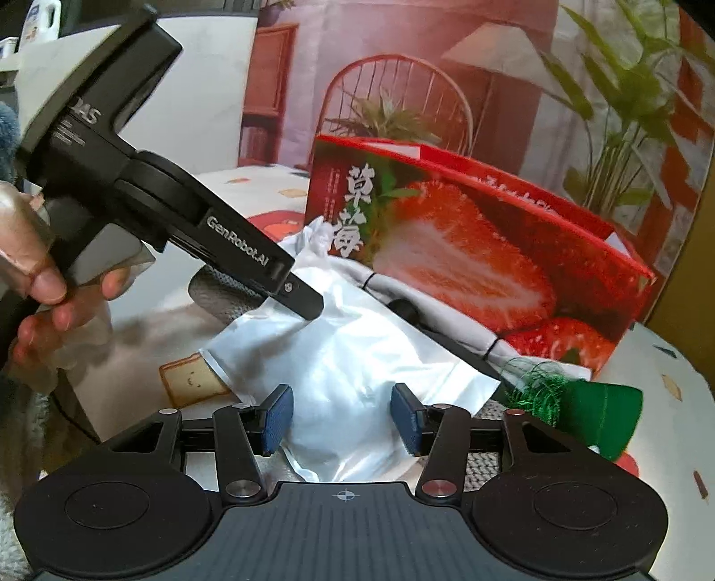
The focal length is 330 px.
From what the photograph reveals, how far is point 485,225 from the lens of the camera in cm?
22.5

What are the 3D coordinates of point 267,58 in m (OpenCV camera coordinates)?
(-0.237, -0.789, 0.796)

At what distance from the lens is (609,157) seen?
0.446 metres

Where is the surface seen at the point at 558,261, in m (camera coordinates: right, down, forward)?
(0.151, -0.036, 0.199)

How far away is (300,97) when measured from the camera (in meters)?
0.803

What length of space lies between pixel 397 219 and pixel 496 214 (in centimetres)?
8.4

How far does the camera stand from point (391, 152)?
25.3 cm

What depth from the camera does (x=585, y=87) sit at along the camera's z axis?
0.410 meters

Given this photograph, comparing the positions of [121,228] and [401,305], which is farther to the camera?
[401,305]

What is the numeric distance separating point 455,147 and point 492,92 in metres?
0.157

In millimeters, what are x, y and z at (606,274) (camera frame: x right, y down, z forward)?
(181, -27, 177)

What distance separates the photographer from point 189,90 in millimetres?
949

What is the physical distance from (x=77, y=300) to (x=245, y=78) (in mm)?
1235

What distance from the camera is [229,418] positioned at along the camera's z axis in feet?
0.276

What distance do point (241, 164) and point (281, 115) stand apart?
0.840 feet

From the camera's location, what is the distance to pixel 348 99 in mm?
730

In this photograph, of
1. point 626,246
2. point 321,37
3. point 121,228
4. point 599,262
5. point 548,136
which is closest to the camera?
point 121,228

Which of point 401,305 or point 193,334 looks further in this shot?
point 401,305

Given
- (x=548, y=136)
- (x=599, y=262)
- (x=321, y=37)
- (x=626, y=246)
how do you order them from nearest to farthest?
(x=599, y=262) < (x=626, y=246) < (x=548, y=136) < (x=321, y=37)

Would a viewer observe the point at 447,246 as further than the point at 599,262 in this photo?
Yes

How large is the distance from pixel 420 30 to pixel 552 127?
1.203 ft

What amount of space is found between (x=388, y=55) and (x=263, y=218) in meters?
0.561

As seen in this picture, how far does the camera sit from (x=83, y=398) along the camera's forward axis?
0.530 ft
